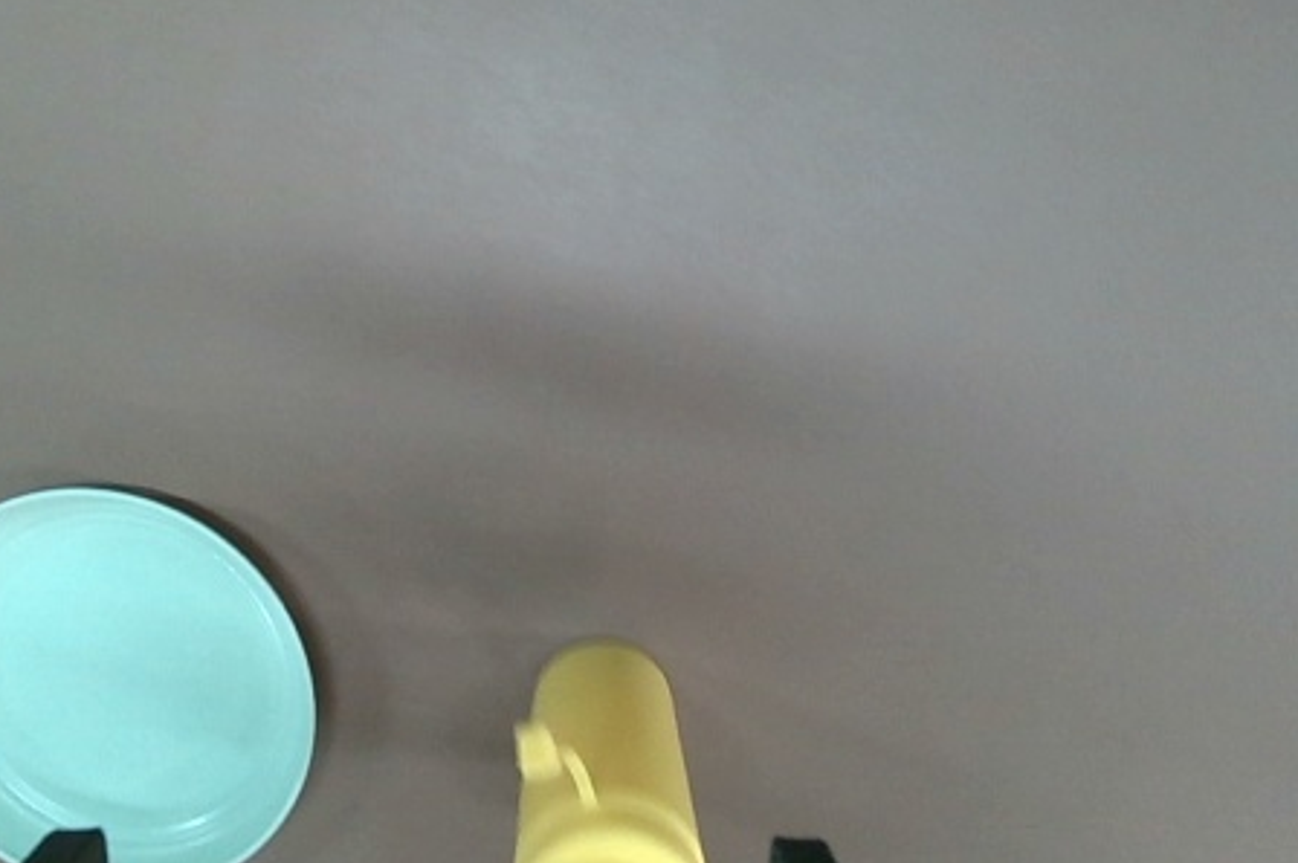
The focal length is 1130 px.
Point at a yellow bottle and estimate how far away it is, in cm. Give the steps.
Pixel: (609, 849)
Edges: (520, 828), (696, 828)
Size in the image = 696 − 520 = 176 px
Physical size ≈ 5.9 cm
Depth = focal length × physical size / size in the image = 1130 × 5.9 / 176 = 37.9 cm
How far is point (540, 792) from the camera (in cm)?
39.1
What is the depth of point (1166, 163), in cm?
44.7
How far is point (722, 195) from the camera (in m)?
0.463
